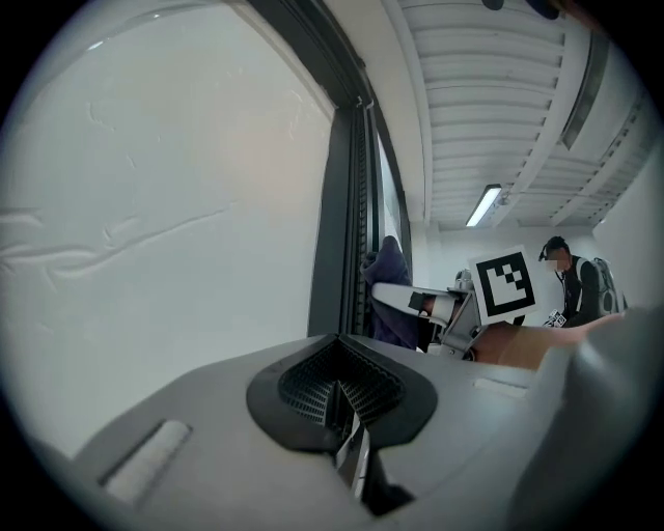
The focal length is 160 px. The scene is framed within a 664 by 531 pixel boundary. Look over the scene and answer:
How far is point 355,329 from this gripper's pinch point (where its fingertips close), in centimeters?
11.4

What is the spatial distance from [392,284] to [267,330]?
16.2 centimetres

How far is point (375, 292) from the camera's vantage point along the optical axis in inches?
7.88

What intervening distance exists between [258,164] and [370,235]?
7.59 inches

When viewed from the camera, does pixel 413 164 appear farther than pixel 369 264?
Yes

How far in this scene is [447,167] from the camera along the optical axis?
4.535 ft

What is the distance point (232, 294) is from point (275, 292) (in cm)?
5.6

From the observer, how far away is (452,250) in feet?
8.484

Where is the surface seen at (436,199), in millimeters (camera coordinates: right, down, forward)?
(1477, -925, 1976)

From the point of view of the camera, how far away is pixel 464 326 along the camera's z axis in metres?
0.118

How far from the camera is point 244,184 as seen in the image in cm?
14.9

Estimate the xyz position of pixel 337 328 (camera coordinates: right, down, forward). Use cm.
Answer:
(0.3, 9.6, 21.7)

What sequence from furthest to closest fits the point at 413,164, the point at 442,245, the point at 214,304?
the point at 442,245
the point at 413,164
the point at 214,304

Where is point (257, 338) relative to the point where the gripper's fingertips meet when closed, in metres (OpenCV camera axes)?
(-0.096, 0.034, 0.048)

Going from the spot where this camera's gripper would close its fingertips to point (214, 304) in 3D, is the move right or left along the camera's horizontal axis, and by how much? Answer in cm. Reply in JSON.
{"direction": "left", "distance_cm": 11.8}

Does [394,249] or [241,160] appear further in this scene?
[394,249]

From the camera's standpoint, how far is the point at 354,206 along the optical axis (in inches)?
10.14

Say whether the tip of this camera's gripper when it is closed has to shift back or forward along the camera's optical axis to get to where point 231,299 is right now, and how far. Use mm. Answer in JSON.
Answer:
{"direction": "forward", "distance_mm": 26}

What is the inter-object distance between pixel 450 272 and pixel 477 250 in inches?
30.92

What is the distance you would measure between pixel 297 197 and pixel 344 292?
16.4 cm

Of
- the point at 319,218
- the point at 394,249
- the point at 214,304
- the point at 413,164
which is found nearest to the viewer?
the point at 214,304

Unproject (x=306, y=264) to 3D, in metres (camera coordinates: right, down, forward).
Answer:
(-0.046, 0.004, 0.245)

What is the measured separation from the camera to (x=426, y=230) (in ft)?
8.642

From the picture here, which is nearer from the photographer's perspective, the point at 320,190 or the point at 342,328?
the point at 342,328

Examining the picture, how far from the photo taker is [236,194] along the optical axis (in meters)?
0.141

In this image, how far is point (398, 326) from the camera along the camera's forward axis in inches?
7.18

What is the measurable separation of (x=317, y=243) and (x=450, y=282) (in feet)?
9.968
